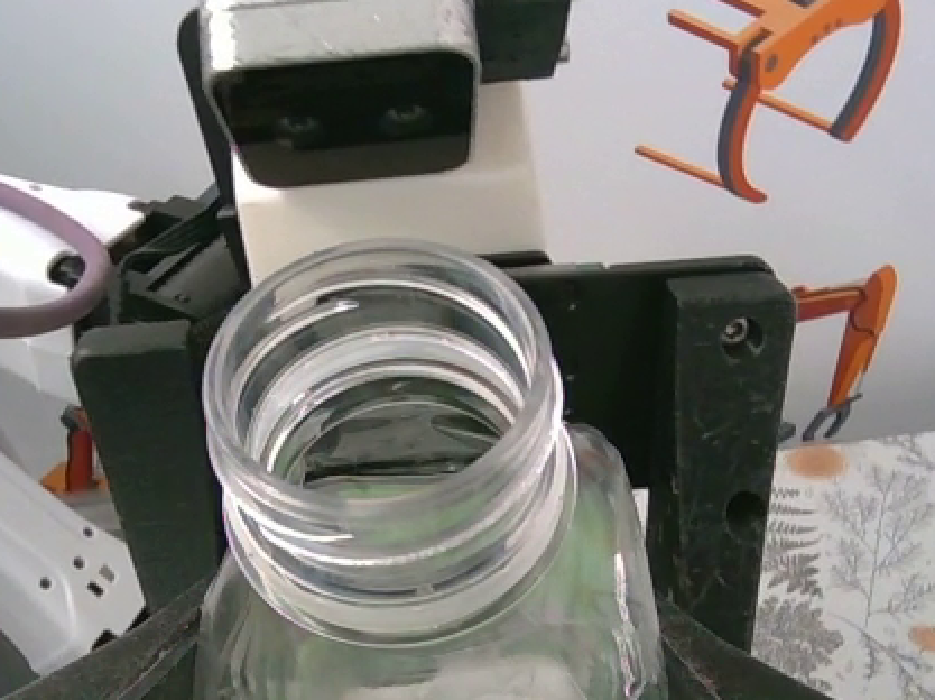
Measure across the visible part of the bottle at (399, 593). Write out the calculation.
Physical size ≈ 5.7 cm
Edges: (207, 593), (651, 593)
Apparent size = 651 - 207 = 444 px
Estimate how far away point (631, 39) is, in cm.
56.0
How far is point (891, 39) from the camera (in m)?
0.560
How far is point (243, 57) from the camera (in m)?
0.124
